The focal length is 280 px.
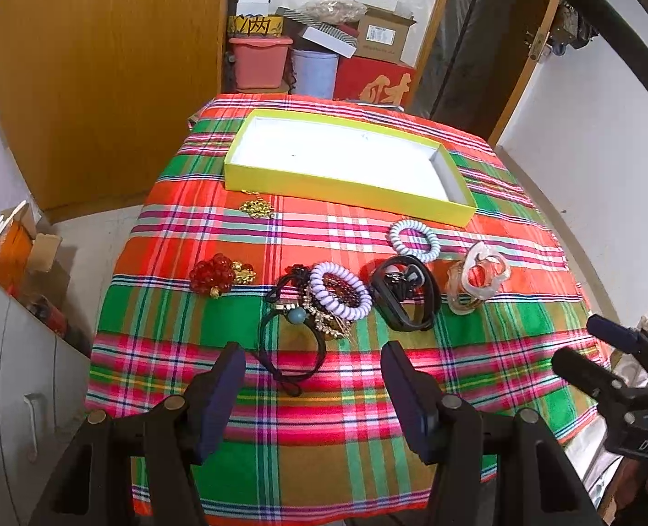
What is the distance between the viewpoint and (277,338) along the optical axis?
193 millimetres

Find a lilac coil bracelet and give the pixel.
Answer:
(341, 295)

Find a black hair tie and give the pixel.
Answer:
[290,350]

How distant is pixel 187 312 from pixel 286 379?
8.8 centimetres

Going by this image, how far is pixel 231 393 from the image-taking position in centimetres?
9.0

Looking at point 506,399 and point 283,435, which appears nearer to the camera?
point 283,435

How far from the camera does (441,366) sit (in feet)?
0.651

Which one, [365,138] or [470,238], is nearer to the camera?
[470,238]

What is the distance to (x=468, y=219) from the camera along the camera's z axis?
29.7cm

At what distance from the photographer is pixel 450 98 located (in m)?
1.630

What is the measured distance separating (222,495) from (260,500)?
0.024 metres

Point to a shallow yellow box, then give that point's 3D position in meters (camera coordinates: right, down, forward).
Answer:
[345,181], at (0.021, -0.078, 0.263)

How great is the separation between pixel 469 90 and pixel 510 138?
0.462 metres

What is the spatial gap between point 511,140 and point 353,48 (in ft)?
4.963

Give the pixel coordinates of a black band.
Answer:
[404, 293]

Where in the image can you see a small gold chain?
(256, 207)

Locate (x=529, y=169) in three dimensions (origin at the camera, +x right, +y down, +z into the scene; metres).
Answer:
(1.472, -0.678, 1.541)

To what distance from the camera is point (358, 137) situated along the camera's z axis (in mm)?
373

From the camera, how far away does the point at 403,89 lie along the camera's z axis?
1142 millimetres

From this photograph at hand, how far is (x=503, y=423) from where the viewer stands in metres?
0.064

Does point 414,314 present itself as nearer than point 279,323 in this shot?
No

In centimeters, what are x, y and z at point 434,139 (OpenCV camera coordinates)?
(20.4, -22.8, 45.5)
